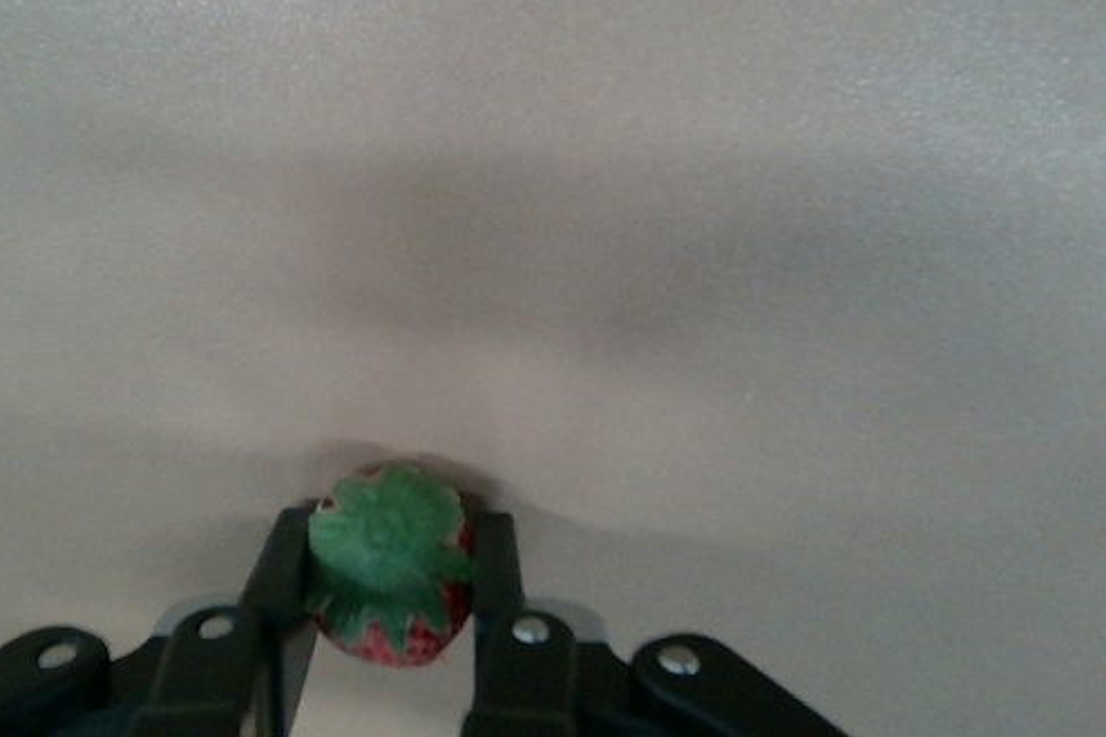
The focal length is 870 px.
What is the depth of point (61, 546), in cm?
16.3
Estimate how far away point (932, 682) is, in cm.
16.7
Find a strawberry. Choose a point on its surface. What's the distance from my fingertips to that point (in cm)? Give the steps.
Where the fingertips would meet: pixel (400, 563), depth ~ 16.4 cm
Strawberry: pixel (389, 537), depth ~ 13.7 cm
Ahead = object depth - fingertip depth = 13.7 - 16.4 = -2.7 cm
Right of the fingertips ~ 0.0 cm
Down from the fingertips ~ -1.4 cm
Total distance = sqrt(ahead**2 + right**2 + down**2) = sqrt((-2.7)**2 + 0.0**2 + (-1.4)**2) = 3.0 cm
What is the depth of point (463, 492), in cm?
15.9
